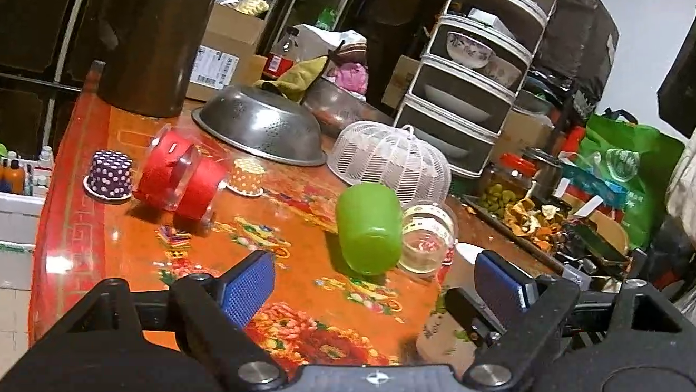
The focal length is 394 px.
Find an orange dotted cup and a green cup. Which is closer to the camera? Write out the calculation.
Orange dotted cup: at (247, 177), depth ≈ 42.4 cm
Green cup: at (368, 231), depth ≈ 35.8 cm
Compare the depths: 35.8 < 42.4
Answer: green cup
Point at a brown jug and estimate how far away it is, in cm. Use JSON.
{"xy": [157, 29], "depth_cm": 49.3}
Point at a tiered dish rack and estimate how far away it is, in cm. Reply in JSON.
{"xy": [479, 56], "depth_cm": 77.2}
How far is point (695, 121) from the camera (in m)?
0.813
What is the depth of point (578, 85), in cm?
116.4
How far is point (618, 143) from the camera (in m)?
1.066
